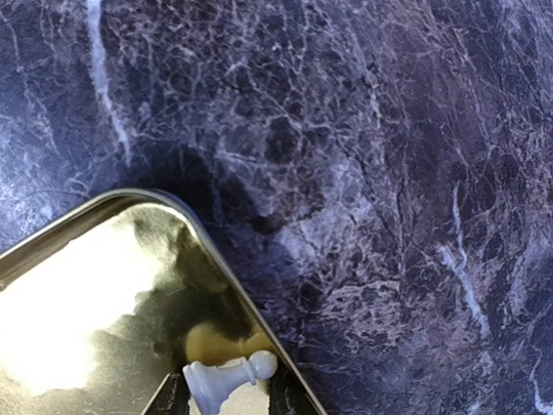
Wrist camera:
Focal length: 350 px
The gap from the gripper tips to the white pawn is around 0.4 inches.
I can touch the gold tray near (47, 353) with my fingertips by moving 2.1 inches to the left, 0.4 inches up and 0.0 inches forward.
